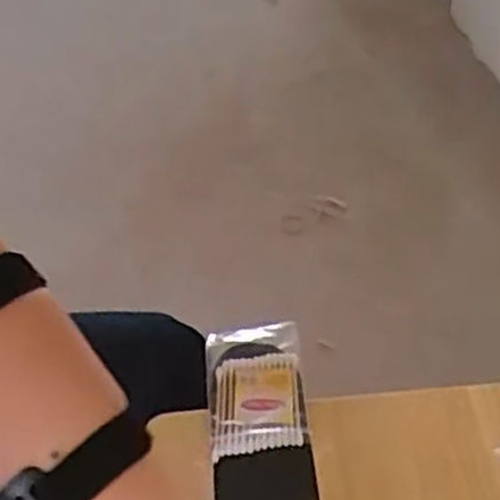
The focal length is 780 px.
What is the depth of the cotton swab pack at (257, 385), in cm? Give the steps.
Edges: (257, 326), (257, 453)
Actual span ≈ 8.7 cm
Apparent span = 453 − 326 = 127 px
Depth = focal length × actual span / apparent span = 780 × 8.7 / 127 = 53.4 cm
